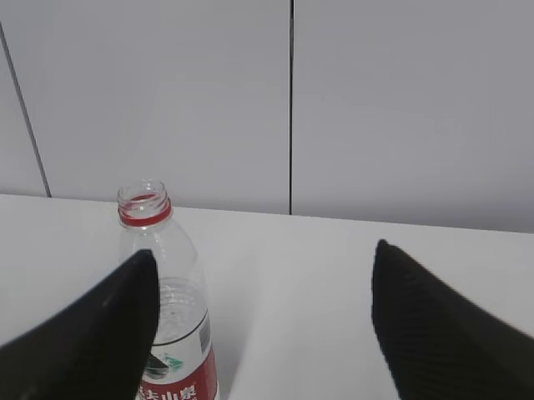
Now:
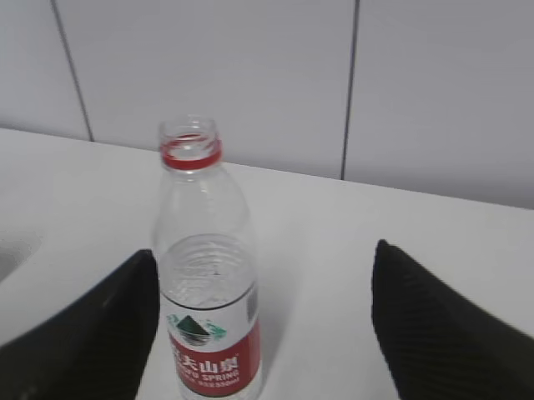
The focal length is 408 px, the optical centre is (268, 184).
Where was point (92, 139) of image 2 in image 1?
[49, 195]
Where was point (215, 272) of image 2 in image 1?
[171, 312]
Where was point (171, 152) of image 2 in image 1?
[128, 212]
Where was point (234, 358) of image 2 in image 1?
[192, 387]
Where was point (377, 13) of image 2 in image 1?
[305, 72]
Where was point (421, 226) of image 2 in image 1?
[359, 253]
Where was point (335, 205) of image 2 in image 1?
[284, 239]
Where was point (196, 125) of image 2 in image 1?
[148, 187]
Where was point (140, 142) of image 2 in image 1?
[96, 191]
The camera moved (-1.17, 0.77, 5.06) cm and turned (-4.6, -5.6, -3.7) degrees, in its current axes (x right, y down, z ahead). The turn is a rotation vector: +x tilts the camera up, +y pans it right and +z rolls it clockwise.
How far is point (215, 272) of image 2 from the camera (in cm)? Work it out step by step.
Match in image 1: (171, 312)
Lens distortion: small
With the camera's turn undone = (171, 312) rotated by (4.6, 5.6, 3.7) degrees = (207, 270)
Disparity in x = 207 - 215 = -8 px, too small to triangulate
Depth by eye ≈ 22.7 cm
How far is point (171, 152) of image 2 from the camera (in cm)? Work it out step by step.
Match in image 1: (128, 212)
Lens distortion: small
With the camera's turn undone = (128, 212) rotated by (4.6, 5.6, 3.7) degrees = (171, 171)
Disparity in y = 171 - 152 = 19 px
Pixels from centre = 171 - 184 = -13 px
Depth = (focal length · move down - pixels from centre · move ahead) / disparity = (408 · 0.77 - (-13) · 5.06) / 19 = (314.16 - (-65.78)) / 19 = 379.94 / 19 = 20.0 cm
